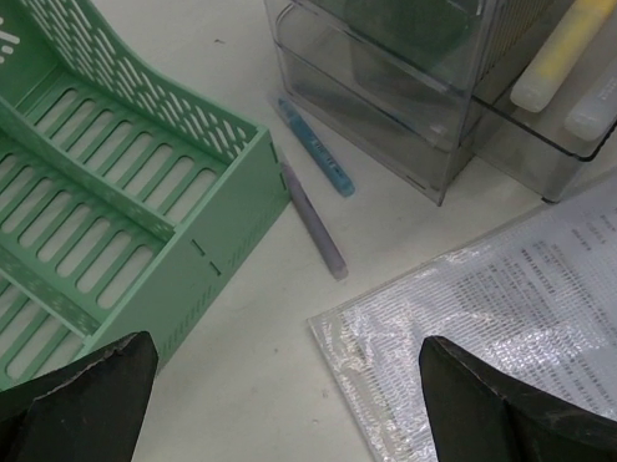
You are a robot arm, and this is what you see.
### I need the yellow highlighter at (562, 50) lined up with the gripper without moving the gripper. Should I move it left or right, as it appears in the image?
left

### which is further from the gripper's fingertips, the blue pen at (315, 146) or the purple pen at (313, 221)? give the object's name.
blue pen

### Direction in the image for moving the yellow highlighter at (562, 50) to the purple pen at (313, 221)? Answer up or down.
down

